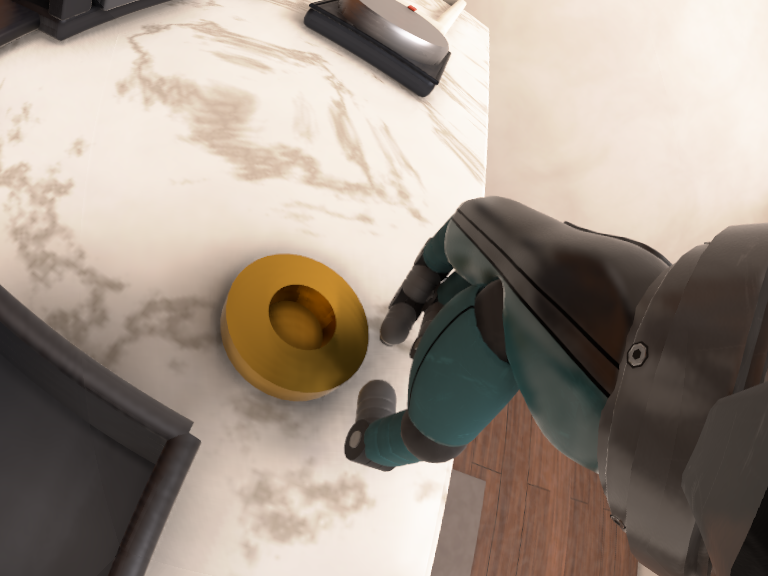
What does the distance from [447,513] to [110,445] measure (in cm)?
125.6

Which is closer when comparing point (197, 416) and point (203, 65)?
point (197, 416)

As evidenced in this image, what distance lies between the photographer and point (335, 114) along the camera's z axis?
29.2 centimetres

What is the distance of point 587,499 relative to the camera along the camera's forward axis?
150.5cm

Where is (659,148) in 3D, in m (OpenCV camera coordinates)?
(1.302, -0.659, 1.433)

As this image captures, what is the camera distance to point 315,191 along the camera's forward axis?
0.768 feet

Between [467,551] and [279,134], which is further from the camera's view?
[467,551]

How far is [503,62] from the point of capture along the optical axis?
140.1 centimetres

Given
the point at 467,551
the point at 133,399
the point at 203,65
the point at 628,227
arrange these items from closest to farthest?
1. the point at 133,399
2. the point at 203,65
3. the point at 467,551
4. the point at 628,227

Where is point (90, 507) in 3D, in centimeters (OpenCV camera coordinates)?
(-10.1, 7.6, 9.2)

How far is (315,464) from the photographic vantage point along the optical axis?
0.495 ft

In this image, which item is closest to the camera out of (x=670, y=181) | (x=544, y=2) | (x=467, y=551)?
(x=467, y=551)

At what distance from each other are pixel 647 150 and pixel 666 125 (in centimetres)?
16.1

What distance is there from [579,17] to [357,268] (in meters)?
1.637

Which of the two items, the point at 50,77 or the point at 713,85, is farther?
the point at 713,85

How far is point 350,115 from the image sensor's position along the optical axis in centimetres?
30.3

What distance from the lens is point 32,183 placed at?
0.435 ft

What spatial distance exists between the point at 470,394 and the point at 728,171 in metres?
2.218

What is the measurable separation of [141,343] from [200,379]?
2.9 centimetres

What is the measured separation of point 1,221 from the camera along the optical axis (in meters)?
0.116

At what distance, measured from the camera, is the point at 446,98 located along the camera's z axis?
446 millimetres

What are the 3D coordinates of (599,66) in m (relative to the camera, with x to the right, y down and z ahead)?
(0.909, -0.934, 1.278)

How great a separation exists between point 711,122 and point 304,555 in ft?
6.892
